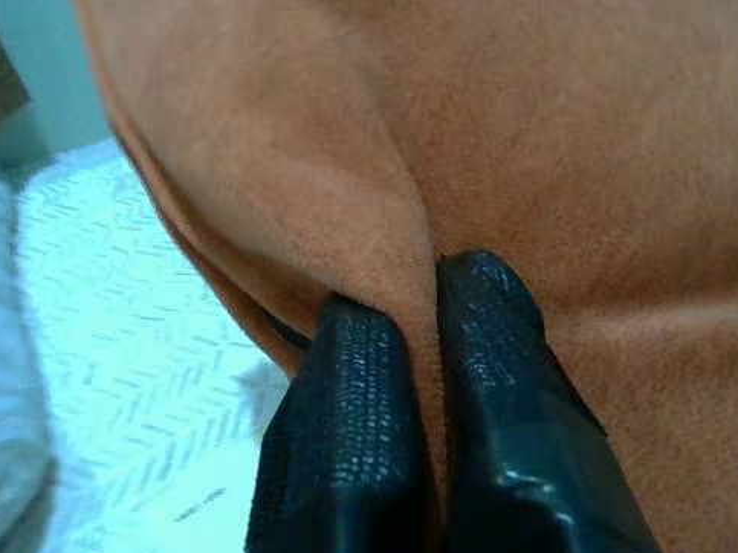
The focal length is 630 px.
How far away from the viewer does the spot at x=86, y=408 sit? Answer in inches. A rough figure will do. Just the number. 21
Is the spot at x=240, y=113 farther from the camera than the spot at x=0, y=326, or is it the other way around? spot at x=0, y=326
Depth reading at the spot at x=17, y=442? Answer in inches. A rough figure will do. Just the number. 18
Is it the case that the spot at x=702, y=112 lies farther from the camera than the spot at x=155, y=517? No
Can you estimate how far the spot at x=17, y=442 is from the spot at x=155, y=517? Answer in inches. A rough figure will do. Just the number. 5
Compute the norm of the vector from the spot at x=0, y=326 to the spot at x=309, y=258. Answer in inches. A rough figure will do. Just the number. 24
Need depth of the spot at x=309, y=258 from the camera. Answer in inches. A rough figure will do. Just the number. 3
From the spot at x=702, y=112, how far is the spot at x=86, y=408? Answer in inches. A rough figure will do. Just the number. 21
